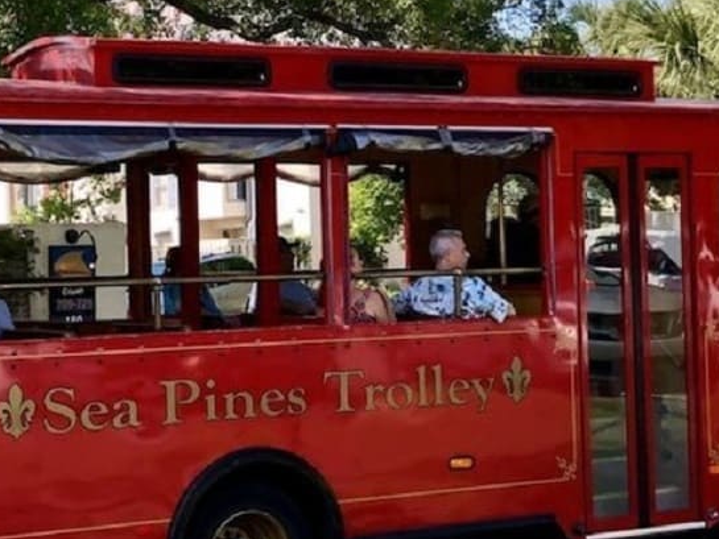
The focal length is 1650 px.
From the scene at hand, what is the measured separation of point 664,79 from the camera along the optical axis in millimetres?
25606

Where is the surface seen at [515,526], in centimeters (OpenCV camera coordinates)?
(91, 151, 974)

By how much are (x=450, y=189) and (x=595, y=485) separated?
2098mm

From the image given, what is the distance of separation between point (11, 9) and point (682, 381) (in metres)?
7.55

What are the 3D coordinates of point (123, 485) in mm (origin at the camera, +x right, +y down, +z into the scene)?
(-1189, 1090, 8244)

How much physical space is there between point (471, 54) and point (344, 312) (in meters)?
1.78

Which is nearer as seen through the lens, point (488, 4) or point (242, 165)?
point (242, 165)

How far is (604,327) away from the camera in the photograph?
403 inches

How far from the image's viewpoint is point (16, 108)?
8013 millimetres

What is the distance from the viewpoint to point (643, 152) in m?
10.3

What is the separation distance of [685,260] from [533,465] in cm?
172

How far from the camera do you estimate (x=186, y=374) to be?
27.9 ft

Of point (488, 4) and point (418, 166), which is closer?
point (418, 166)

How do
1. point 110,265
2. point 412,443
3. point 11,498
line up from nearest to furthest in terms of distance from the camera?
point 11,498
point 412,443
point 110,265

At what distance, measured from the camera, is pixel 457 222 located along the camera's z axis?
10.7m

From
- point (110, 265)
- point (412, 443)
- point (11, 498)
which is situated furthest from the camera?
point (110, 265)

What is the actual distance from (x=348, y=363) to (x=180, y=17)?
35.7 feet

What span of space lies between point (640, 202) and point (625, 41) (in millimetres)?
16778

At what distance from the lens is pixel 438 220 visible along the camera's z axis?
10.8 metres

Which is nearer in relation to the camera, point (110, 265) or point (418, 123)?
point (418, 123)

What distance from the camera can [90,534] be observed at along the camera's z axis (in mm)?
8145

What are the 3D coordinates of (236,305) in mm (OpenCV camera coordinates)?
(-737, 214, 9886)

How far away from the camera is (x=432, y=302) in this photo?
968cm
